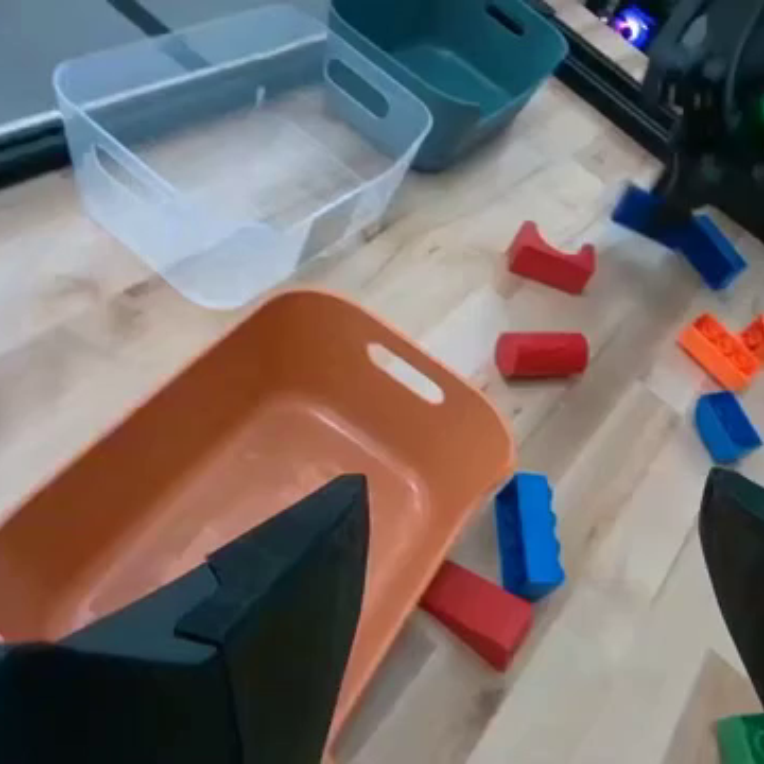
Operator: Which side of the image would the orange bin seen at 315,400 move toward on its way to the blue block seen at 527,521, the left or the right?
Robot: Right.
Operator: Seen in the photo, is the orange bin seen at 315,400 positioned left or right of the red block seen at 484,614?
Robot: Left.
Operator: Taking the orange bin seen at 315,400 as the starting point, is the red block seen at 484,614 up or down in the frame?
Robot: Down.
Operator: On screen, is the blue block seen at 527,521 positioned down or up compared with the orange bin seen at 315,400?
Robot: Down.
